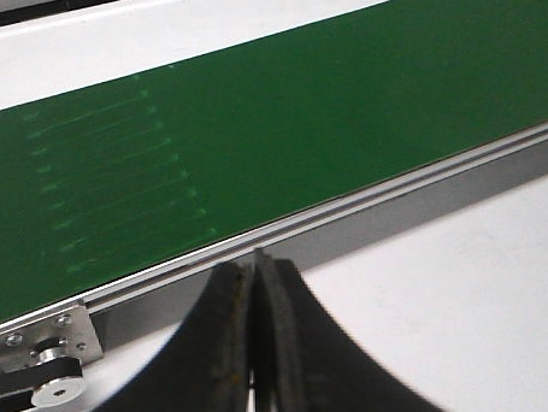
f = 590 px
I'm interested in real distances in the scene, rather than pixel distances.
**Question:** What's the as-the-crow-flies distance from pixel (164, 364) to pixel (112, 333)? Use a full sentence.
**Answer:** The vector from pixel (164, 364) to pixel (112, 333) has a length of 29.5 centimetres.

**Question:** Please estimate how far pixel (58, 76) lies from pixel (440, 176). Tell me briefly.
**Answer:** Straight-line distance, pixel (58, 76) to pixel (440, 176): 32.0 centimetres.

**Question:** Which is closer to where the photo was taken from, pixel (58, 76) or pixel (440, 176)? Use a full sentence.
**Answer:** From the camera's viewpoint, the closer of pixel (58, 76) and pixel (440, 176) is pixel (440, 176).

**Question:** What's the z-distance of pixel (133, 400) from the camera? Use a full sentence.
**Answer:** The distance from the camera to pixel (133, 400) is 7.1 centimetres.

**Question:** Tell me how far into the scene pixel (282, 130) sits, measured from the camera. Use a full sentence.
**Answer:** From the viewpoint of this photo, pixel (282, 130) is 36.8 centimetres away.

